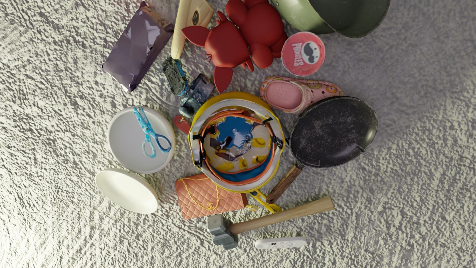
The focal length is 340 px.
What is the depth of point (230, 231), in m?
0.848
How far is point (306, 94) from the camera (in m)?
0.737
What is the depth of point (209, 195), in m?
0.856
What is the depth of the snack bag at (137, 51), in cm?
81.7
